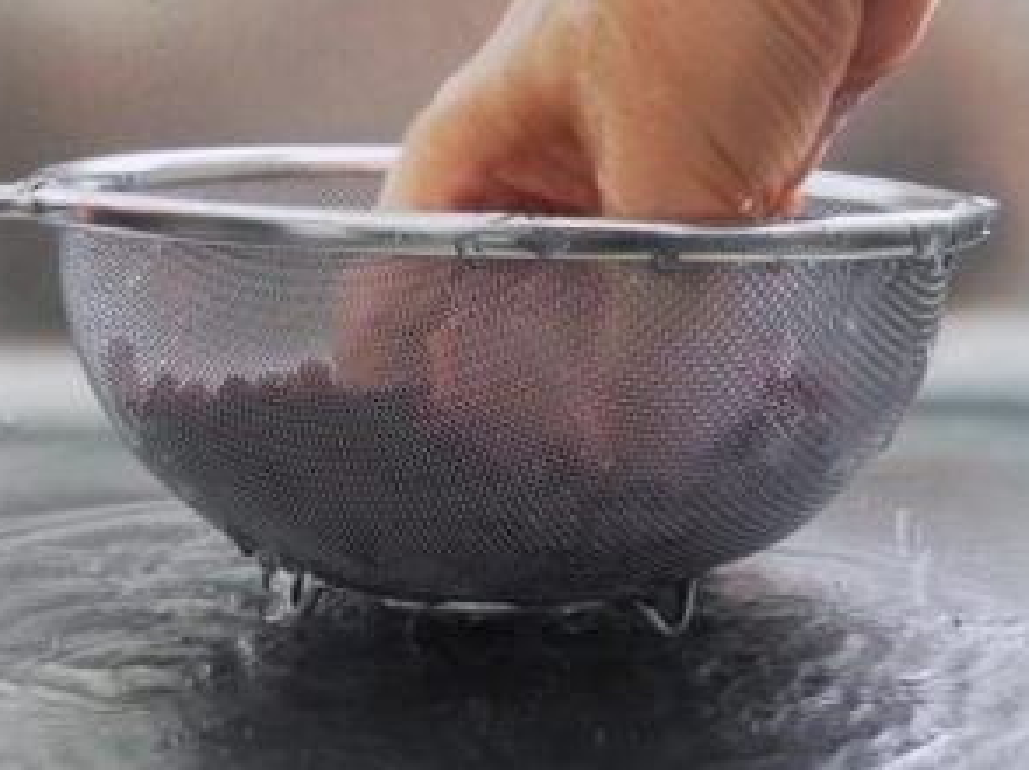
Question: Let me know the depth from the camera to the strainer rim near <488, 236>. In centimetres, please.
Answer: 60.6cm

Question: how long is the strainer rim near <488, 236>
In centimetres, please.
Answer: 19.9cm

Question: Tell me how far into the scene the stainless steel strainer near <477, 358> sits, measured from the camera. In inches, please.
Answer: 24.9in

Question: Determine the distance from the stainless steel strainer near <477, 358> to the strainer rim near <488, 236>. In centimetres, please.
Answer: 3.6cm

